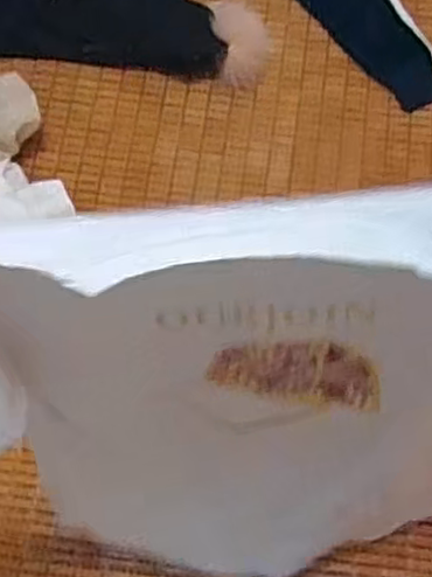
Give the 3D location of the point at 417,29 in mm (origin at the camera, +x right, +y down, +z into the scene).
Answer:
(302, -379, 1146)

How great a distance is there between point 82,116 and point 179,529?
25.09 inches

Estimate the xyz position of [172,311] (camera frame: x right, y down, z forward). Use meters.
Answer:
(-0.029, 0.017, 0.510)

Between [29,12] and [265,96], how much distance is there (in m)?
0.364

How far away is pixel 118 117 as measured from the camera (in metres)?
1.115

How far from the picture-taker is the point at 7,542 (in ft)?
2.814

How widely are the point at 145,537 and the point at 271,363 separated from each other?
0.988 ft

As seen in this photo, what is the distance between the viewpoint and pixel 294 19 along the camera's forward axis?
1.163m

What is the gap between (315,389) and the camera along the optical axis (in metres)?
0.593

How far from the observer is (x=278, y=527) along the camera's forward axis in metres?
0.740

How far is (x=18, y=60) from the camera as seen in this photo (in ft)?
3.737

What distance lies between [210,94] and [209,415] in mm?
609

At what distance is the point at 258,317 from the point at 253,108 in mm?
650

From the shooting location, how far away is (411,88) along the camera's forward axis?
1123mm

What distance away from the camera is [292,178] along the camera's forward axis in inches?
41.58

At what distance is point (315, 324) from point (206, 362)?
0.099 metres

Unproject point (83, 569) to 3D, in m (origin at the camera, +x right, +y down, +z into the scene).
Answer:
(-0.153, 0.327, 0.843)

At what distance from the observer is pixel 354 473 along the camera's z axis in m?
0.708
